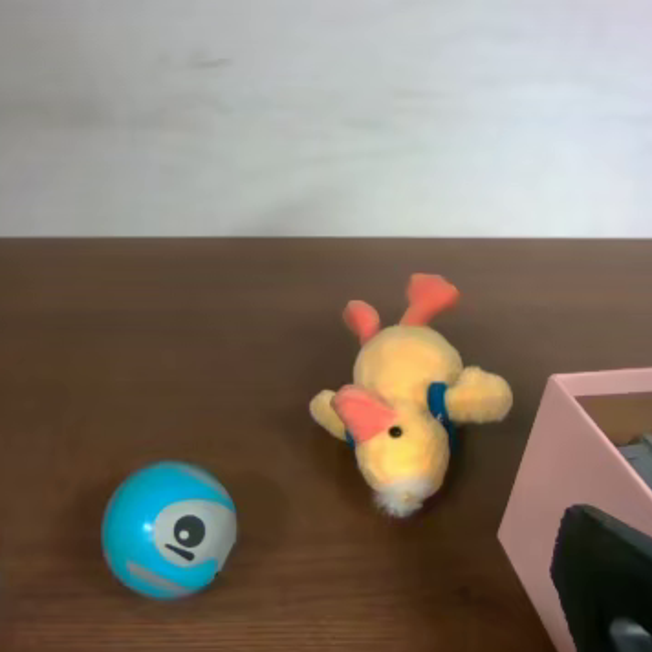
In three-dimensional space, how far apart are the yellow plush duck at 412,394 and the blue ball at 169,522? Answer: 15.2 cm
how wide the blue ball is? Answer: 5.5 cm
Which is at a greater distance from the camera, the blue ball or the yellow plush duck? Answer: the yellow plush duck
